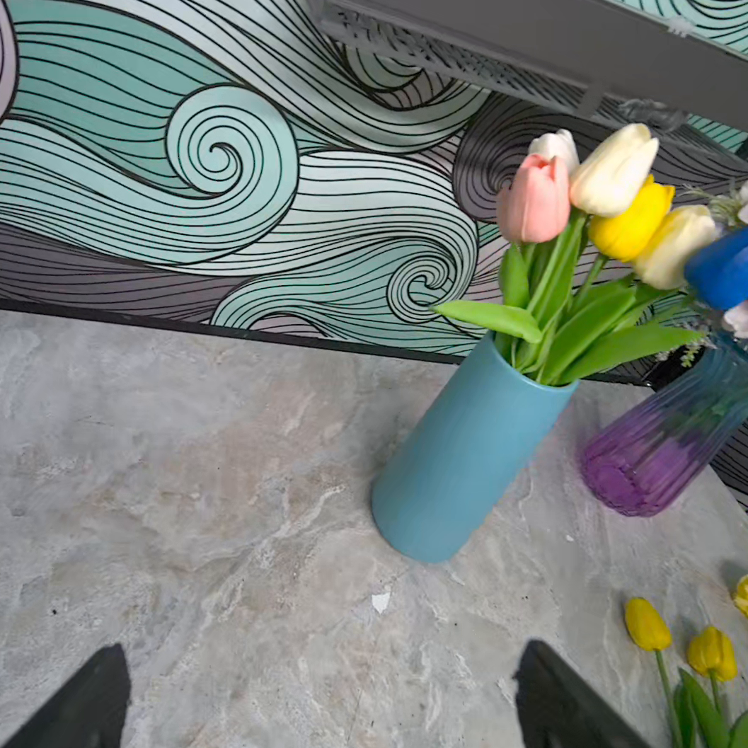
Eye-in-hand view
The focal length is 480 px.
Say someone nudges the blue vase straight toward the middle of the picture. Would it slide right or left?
left
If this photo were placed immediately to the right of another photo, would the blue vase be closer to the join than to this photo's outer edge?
no
